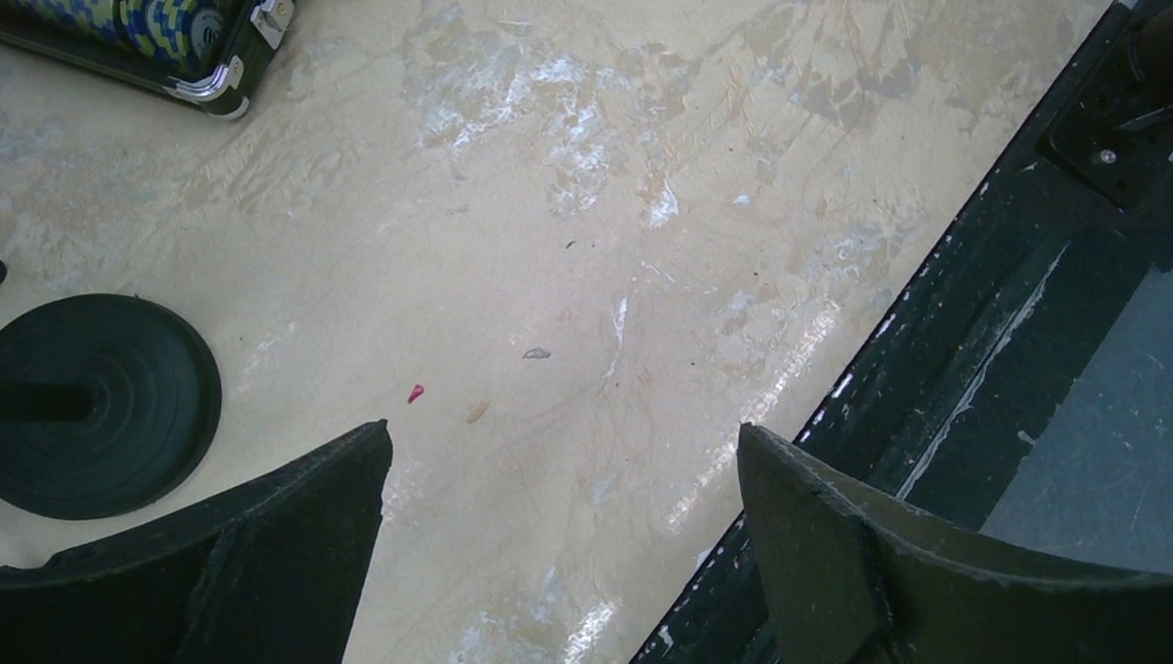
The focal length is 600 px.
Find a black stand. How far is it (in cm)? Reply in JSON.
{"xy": [108, 365], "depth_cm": 28.4}
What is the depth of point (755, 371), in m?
0.34
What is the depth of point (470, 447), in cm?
31.3
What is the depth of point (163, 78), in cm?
28.5
